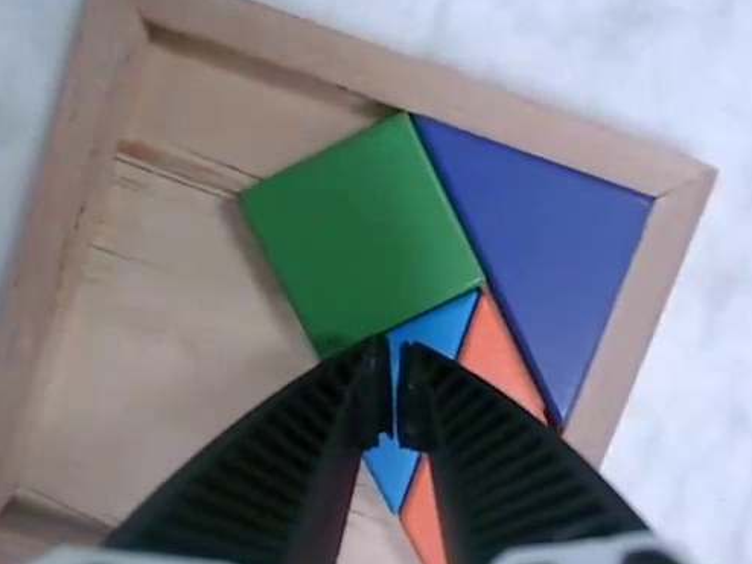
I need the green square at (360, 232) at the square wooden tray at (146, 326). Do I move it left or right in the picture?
left
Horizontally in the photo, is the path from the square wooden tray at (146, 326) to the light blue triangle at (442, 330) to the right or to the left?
right
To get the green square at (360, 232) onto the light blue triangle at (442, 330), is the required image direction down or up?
down
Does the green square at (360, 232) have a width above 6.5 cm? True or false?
false
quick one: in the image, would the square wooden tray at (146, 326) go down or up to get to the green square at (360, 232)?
up
